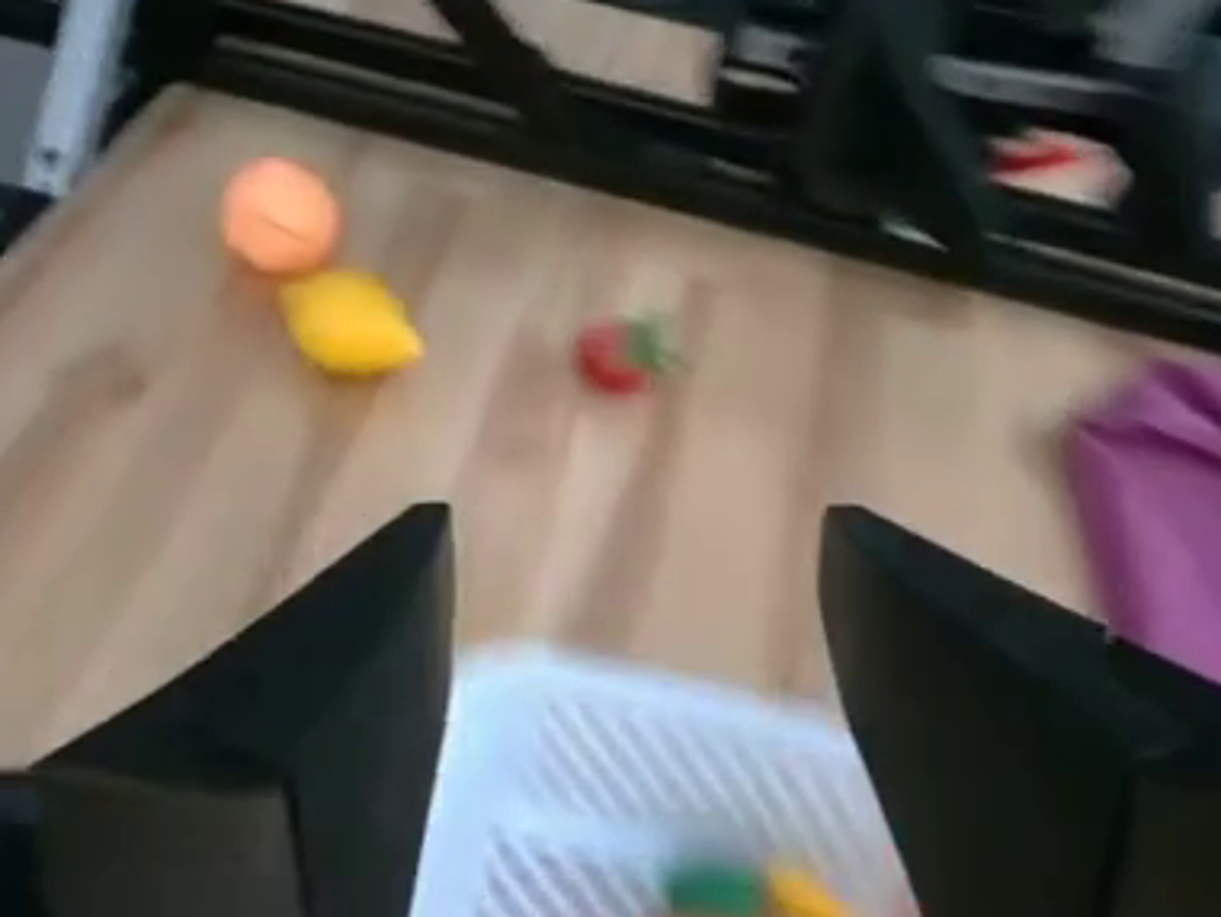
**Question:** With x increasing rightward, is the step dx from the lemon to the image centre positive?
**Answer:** yes

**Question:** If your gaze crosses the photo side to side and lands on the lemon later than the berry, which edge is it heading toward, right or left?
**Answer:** left

